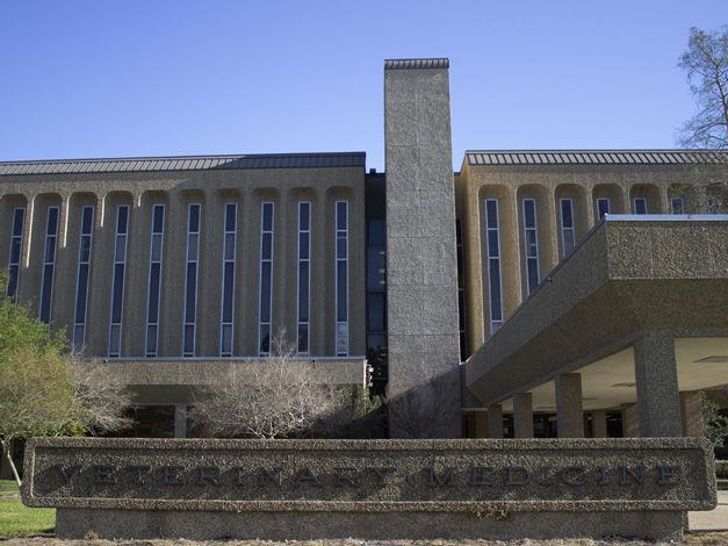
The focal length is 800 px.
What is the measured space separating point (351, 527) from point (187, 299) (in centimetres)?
3300

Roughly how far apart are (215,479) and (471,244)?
31682 mm

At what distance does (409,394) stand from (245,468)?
2590cm

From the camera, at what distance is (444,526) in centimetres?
1181

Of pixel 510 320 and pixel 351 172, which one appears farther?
pixel 351 172

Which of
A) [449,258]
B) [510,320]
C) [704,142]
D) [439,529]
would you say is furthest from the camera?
[449,258]

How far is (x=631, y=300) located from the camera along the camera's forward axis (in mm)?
13267

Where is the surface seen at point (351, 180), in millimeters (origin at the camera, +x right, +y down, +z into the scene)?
(-698, -5040, 43811)

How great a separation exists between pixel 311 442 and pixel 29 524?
22.4 feet

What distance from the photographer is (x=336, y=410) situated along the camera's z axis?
114ft

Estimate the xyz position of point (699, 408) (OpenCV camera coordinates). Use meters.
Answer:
(11.41, 4.60, 27.31)

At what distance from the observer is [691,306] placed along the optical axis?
1333 cm

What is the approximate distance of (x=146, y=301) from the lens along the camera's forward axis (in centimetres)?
4335

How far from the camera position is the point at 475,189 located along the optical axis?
141 ft

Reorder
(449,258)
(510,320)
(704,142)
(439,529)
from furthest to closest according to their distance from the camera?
(449,258) → (704,142) → (510,320) → (439,529)

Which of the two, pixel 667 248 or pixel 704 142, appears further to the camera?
pixel 704 142

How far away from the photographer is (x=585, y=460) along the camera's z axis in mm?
11968

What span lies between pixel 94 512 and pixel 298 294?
30.9 meters

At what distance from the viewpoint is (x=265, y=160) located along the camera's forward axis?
147 feet

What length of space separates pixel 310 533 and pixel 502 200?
3384 cm

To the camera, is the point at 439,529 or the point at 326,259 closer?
the point at 439,529

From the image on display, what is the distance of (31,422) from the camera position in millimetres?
25930

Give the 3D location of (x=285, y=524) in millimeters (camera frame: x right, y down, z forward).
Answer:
(-1178, 3751, 11974)
